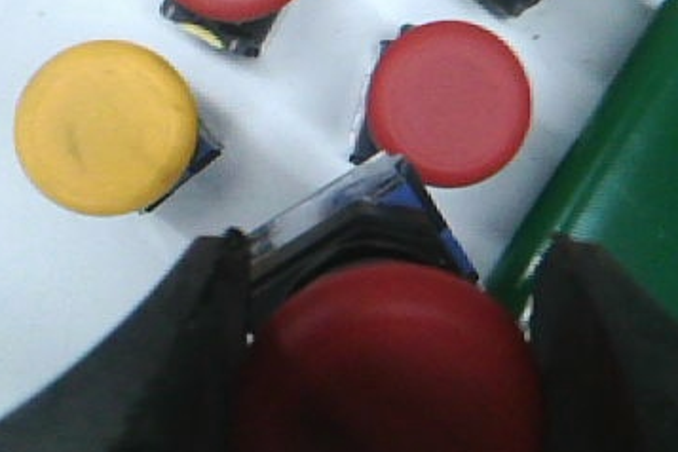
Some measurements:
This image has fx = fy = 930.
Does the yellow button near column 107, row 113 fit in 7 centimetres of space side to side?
yes
